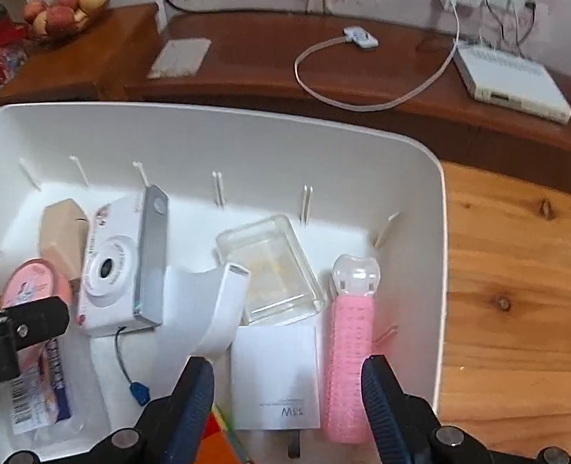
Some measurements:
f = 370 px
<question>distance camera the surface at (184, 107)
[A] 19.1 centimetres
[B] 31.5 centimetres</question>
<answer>[A] 19.1 centimetres</answer>
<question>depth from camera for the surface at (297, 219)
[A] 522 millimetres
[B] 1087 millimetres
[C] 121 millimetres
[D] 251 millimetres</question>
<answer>[D] 251 millimetres</answer>
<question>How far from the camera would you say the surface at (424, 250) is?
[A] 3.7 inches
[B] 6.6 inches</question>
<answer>[B] 6.6 inches</answer>
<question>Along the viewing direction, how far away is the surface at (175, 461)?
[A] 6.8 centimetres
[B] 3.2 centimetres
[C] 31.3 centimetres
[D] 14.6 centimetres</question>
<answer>[A] 6.8 centimetres</answer>
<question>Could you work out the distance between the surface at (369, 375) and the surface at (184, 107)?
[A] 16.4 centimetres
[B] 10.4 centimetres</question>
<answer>[A] 16.4 centimetres</answer>
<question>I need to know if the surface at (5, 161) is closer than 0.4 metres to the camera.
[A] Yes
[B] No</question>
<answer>[A] Yes</answer>
